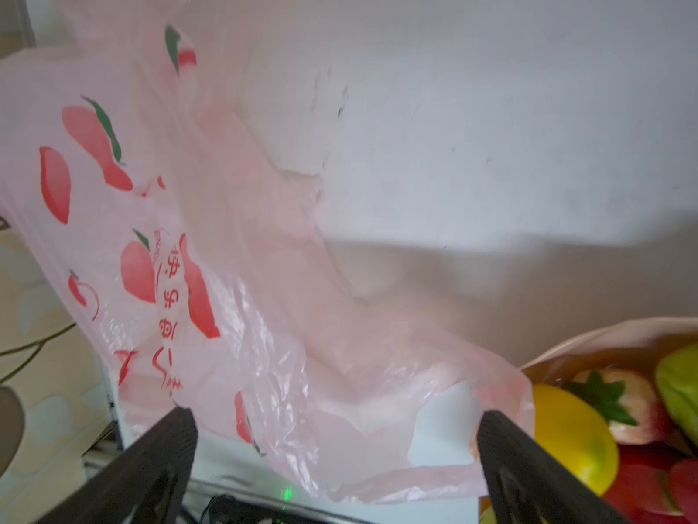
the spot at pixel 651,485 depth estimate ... 0.208 meters
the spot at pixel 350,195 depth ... 0.266 meters
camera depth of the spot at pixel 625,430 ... 0.219 meters
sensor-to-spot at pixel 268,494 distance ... 0.369 meters
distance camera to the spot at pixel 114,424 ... 0.453 meters
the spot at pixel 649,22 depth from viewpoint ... 0.217 meters
